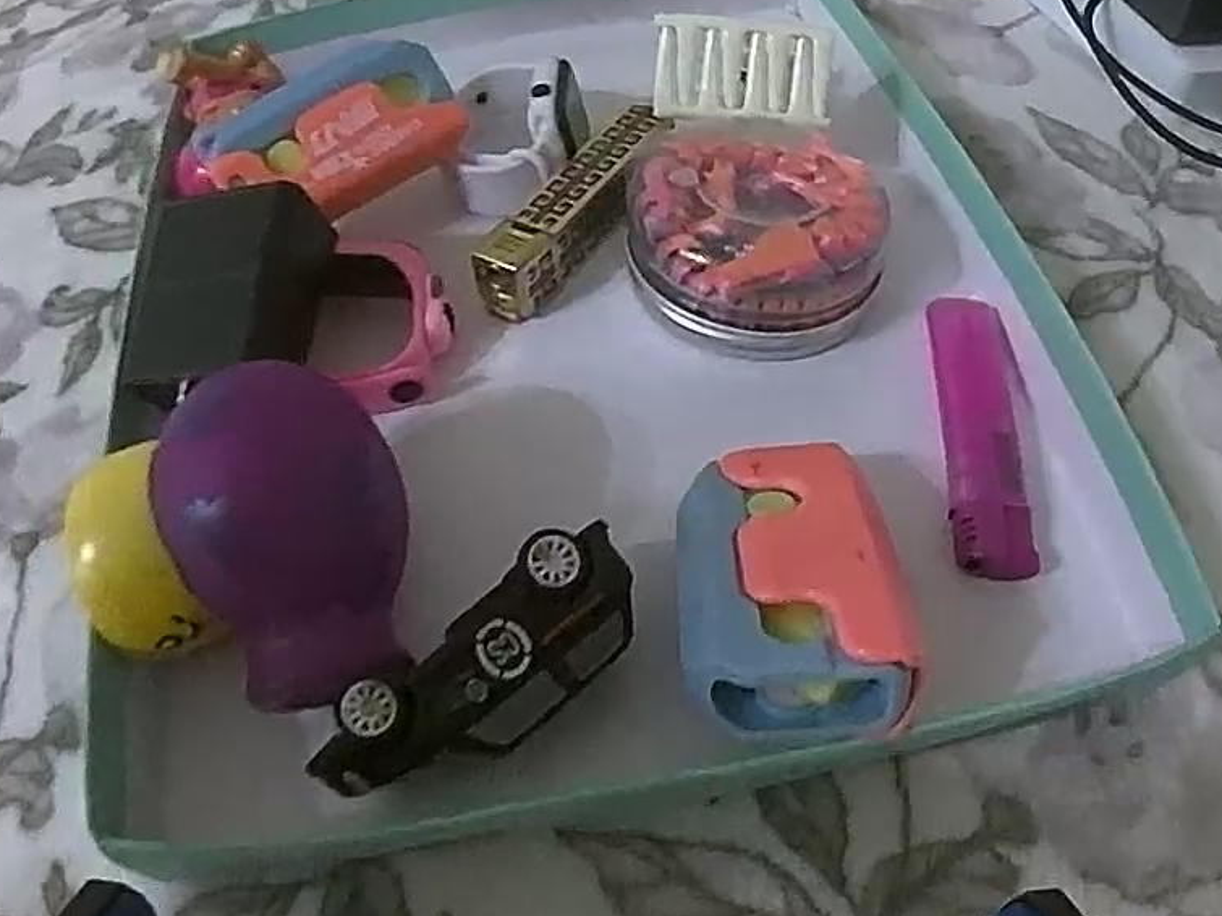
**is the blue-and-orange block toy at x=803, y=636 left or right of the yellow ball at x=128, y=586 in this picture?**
Right.

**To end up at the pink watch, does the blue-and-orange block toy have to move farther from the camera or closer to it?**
Farther.

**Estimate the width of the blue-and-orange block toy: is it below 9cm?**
Yes.

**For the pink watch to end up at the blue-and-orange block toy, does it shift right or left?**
Right.

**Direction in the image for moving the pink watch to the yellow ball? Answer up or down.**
Down.

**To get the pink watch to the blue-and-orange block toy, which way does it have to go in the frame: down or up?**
Down.

